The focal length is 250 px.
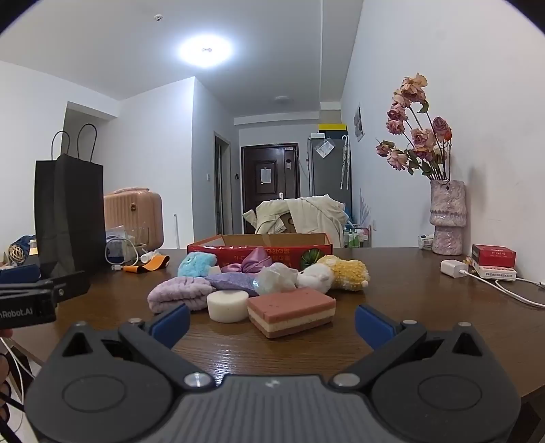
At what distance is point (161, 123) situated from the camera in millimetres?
2886

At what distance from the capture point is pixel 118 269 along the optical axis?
623 mm

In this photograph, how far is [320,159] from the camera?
316.2 cm

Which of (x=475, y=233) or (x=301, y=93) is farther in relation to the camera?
(x=301, y=93)

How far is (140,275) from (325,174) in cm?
297.9

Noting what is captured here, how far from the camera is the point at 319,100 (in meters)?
3.540

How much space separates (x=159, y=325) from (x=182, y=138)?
10.919ft

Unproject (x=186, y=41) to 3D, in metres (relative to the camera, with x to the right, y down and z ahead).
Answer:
(-0.925, -2.151, 1.887)

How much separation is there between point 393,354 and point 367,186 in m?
2.384

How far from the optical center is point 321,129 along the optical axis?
3225 mm

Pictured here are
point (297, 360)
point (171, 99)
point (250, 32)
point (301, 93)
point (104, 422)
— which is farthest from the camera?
point (301, 93)

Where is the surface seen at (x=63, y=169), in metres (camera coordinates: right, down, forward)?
(-0.506, -0.184, 0.426)

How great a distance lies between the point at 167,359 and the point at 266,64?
342.9cm

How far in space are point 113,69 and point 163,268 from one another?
10.255 ft

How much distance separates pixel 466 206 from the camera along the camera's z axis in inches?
25.74

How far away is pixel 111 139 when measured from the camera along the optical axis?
301.5 cm

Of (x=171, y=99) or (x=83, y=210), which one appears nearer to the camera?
(x=83, y=210)

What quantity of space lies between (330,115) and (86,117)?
414.1cm

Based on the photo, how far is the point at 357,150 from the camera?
8.367 ft

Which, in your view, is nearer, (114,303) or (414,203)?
(114,303)

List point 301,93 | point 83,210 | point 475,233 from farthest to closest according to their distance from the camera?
point 301,93 > point 475,233 > point 83,210

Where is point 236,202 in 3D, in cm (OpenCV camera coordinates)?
(-74.3, -85.4, 488.8)

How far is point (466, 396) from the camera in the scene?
0.039m
